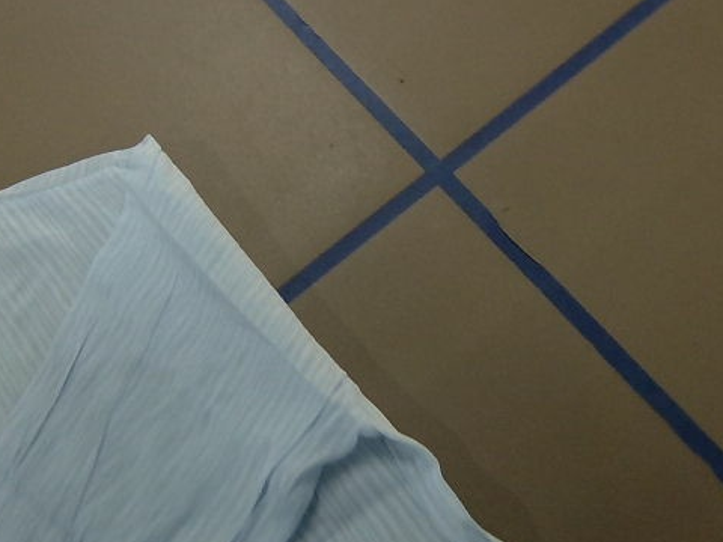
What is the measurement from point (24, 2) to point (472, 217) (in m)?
0.335

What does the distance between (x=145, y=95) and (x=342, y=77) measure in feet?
0.399

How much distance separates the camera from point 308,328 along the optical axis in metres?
0.353

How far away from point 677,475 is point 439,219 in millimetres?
157

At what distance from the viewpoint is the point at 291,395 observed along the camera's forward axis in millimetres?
338

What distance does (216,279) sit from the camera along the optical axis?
1.177 feet

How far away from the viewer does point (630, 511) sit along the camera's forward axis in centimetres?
31.0

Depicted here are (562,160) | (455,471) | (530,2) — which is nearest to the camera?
(455,471)

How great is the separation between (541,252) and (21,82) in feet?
1.098

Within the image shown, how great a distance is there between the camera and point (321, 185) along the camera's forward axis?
1.240ft

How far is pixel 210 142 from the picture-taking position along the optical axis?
0.396 meters

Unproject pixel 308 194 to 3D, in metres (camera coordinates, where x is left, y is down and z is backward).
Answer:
(0.029, -0.042, -0.377)

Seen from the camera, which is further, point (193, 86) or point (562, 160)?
point (193, 86)

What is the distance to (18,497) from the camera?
34.0 cm

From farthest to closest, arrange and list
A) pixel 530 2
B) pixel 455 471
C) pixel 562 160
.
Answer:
pixel 530 2 → pixel 562 160 → pixel 455 471

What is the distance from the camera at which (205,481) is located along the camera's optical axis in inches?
13.14

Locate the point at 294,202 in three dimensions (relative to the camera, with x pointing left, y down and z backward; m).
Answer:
(0.037, -0.037, -0.377)

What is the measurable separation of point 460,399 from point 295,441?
0.262 ft

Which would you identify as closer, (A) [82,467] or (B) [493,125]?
(A) [82,467]

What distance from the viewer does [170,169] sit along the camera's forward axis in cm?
38.8

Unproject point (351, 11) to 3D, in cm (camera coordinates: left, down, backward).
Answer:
(0.6, -15.6, -41.3)

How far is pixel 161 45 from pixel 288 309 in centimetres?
19.7

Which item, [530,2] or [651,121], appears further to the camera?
[530,2]
